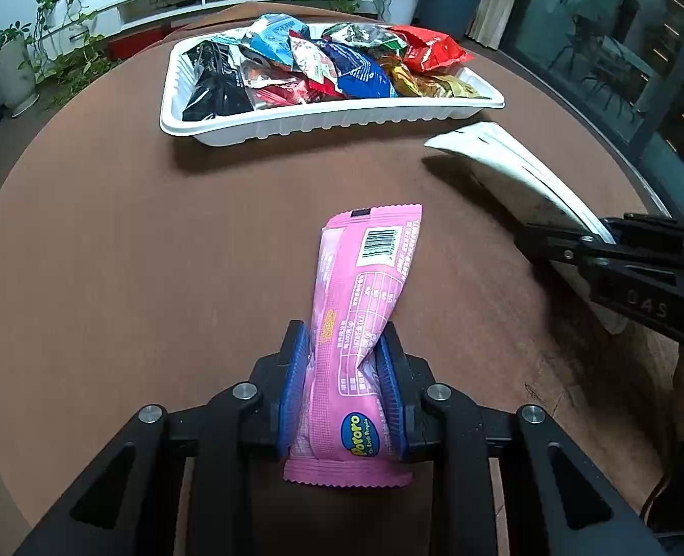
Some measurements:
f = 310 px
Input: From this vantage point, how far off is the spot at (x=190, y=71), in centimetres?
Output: approximately 21 centimetres
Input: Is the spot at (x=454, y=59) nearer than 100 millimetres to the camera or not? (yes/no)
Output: no
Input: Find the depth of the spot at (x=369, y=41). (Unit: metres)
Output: approximately 0.22 metres
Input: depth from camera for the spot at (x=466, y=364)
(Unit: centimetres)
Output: approximately 14 centimetres
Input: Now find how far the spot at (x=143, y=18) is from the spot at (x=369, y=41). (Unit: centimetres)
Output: approximately 195 centimetres
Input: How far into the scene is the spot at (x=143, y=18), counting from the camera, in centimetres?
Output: approximately 107 centimetres
